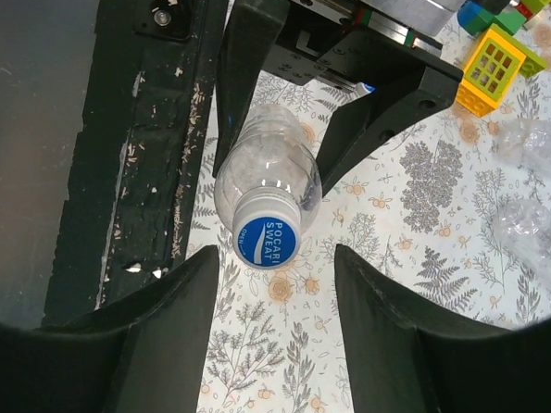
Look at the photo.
What is the distance between the camera and the spot at (488,76)? 46.8 centimetres.
Okay, the spot at (444,64) versus the spot at (538,284): which one's closer to the camera? The spot at (444,64).
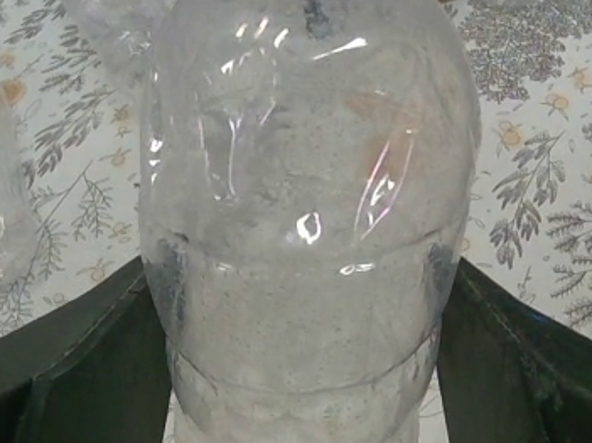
What is the distance between the camera and the spot at (403,376)? 11.3 centimetres.
Okay, the spot at (525,71) versus the spot at (80,437): which one's closer to the camera? The spot at (80,437).
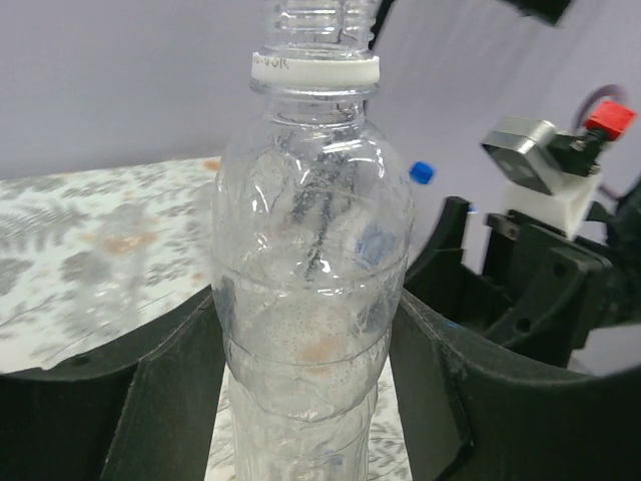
What is the distance between the camera and the spot at (437,458)? 8.7 centimetres.
Okay, the spot at (115,103) versus the spot at (46,363): which one's closer to the camera? The spot at (46,363).
